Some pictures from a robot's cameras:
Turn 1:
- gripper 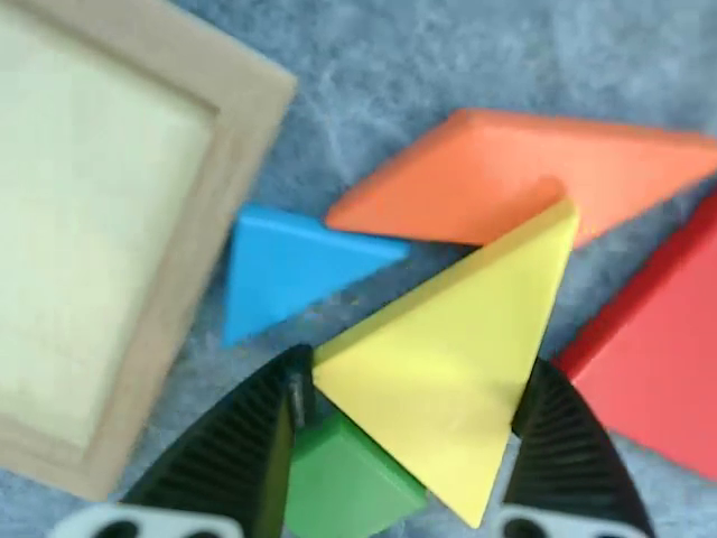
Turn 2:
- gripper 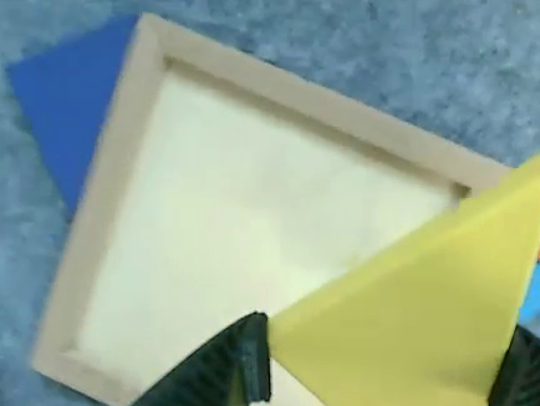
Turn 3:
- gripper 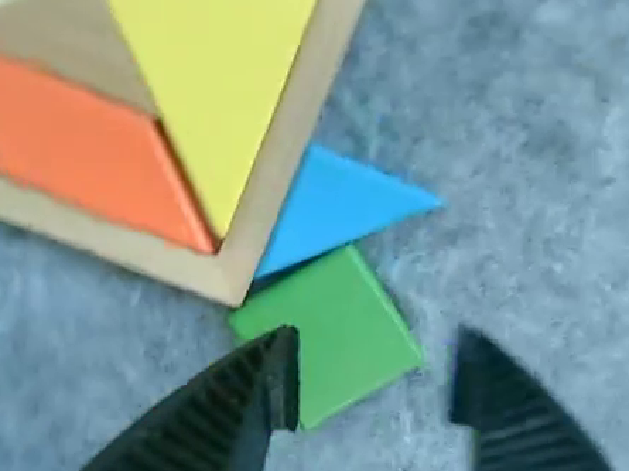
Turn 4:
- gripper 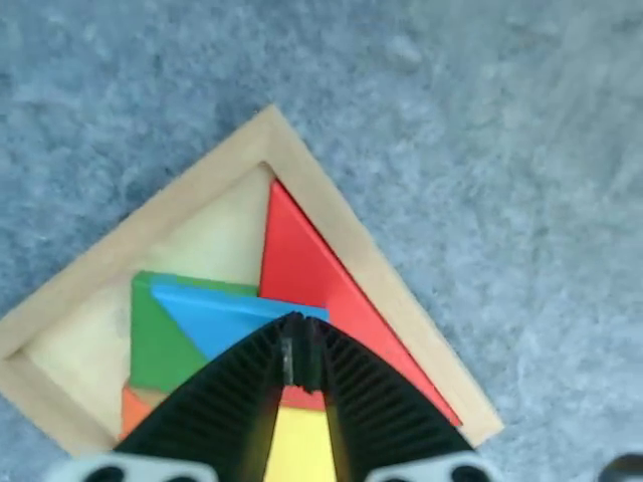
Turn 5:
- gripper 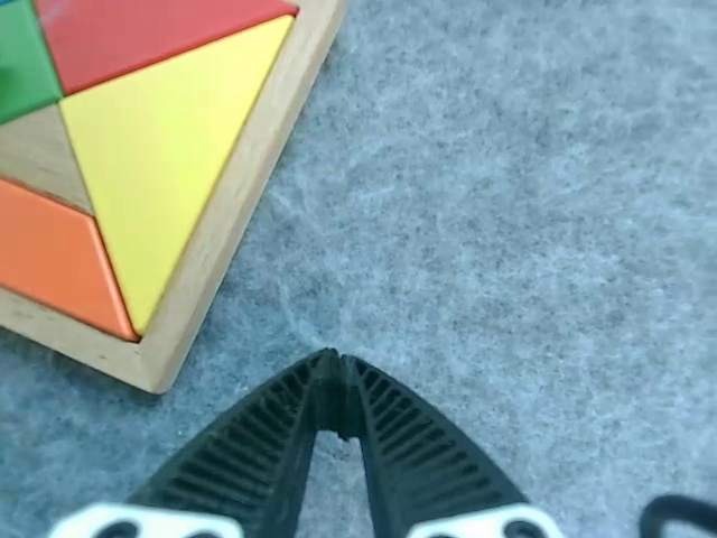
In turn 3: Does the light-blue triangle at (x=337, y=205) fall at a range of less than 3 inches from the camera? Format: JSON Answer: {"result": false}
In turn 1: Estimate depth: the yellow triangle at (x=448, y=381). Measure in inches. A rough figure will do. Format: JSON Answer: {"result_in": 4}
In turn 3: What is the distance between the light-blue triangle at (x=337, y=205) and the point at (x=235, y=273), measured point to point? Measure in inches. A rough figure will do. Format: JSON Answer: {"result_in": 1}
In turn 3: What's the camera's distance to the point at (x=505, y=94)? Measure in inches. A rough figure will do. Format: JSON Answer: {"result_in": 6}
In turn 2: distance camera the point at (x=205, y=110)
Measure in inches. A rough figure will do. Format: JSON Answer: {"result_in": 7}
